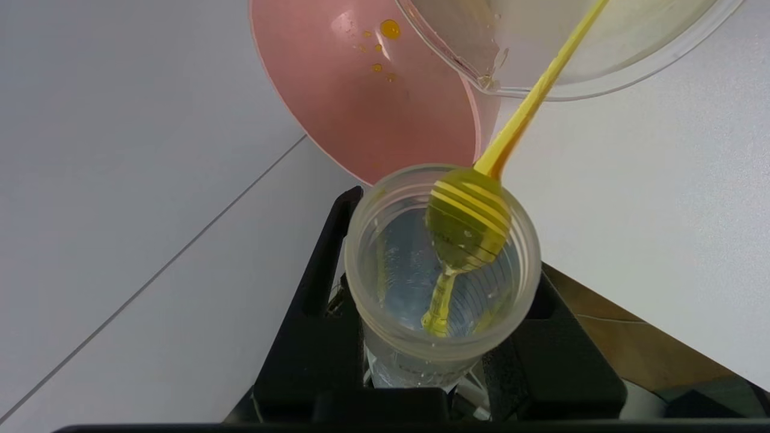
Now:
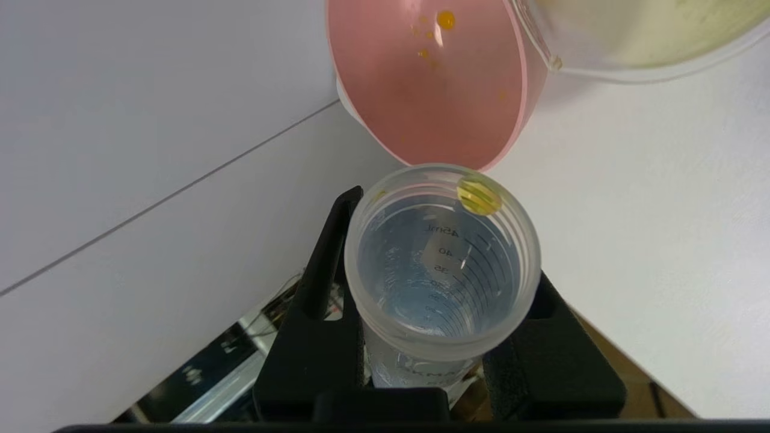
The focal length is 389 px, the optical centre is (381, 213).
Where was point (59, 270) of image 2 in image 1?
[77, 365]
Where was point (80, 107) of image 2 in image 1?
[42, 215]
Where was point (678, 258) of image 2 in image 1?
[707, 230]
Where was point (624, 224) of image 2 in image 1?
[637, 204]
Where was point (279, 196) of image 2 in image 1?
[283, 232]
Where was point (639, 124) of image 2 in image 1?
[626, 97]
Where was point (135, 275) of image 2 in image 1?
[157, 346]
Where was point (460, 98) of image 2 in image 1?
[427, 107]
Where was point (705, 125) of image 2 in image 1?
[702, 84]
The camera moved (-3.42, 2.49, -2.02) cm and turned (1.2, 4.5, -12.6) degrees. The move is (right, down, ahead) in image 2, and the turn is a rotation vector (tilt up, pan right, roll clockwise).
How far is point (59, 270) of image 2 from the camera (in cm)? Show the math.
Match in image 1: (77, 365)
Lens distortion: small
With the camera's turn undone = (77, 365) rotated by (-1.2, -4.5, 12.6) degrees = (-8, 306)
Shift in x = -8 - 59 = -67 px
Pixels from centre = -8 - 381 = -389 px
Depth = (focal length * move right - pixels from centre * move ahead) / shift = (389 * (-3.42) - (-389) * (-2.02)) / (-67) = (-1330.38 - 785.78) / (-67) = -2116.16 / (-67) = 31.6 cm
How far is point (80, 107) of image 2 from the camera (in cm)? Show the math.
Match in image 1: (42, 215)
Lens distortion: small
With the camera's turn undone = (42, 215) rotated by (-1.2, -4.5, 12.6) degrees = (-7, 141)
Shift in x = -7 - 80 = -87 px
Pixels from centre = -7 - 381 = -388 px
Depth = (focal length * move right - pixels from centre * move ahead) / shift = (389 * (-3.42) - (-388) * (-2.02)) / (-87) = (-1330.38 - 783.76) / (-87) = -2114.14 / (-87) = 24.3 cm
